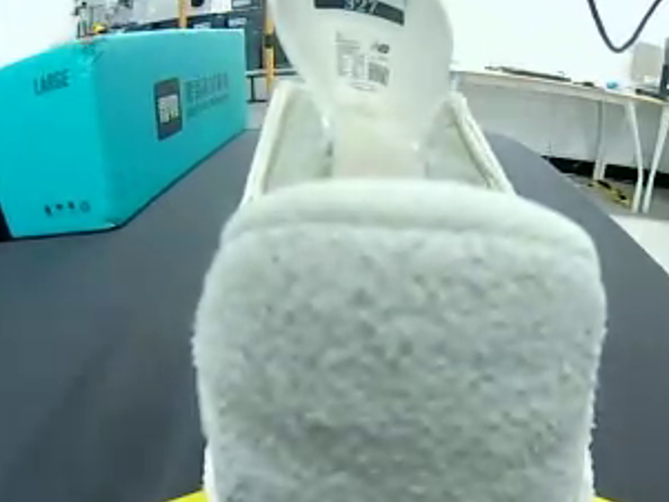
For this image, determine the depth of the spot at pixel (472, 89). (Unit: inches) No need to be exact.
118 inches
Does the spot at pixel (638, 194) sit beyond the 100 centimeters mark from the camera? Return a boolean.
true
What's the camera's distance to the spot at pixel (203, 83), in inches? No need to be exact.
20 inches
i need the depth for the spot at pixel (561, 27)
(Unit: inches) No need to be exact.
105 inches
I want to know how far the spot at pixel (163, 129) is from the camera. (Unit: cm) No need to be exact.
43 centimeters
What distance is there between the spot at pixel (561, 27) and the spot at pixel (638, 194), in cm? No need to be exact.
125 centimeters
